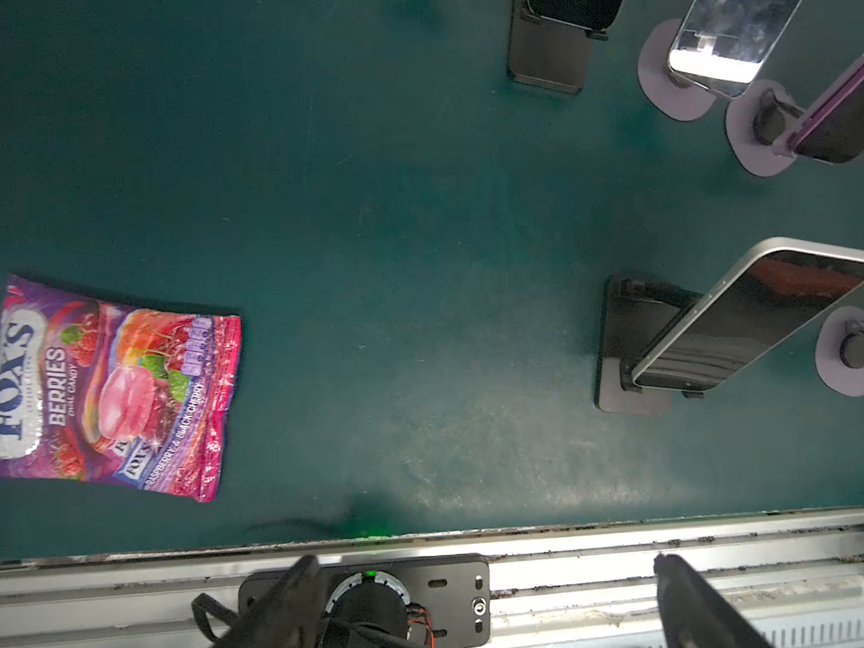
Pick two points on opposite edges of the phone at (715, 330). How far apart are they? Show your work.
Actual size: about 14.5 cm
Endpoints: (638, 385), (835, 246)
Apparent size = sqrt((835 - 638)^2 + (385 - 246)^2) = 241 px
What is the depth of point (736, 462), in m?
0.397
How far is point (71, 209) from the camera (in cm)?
30.5
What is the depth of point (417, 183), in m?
0.345
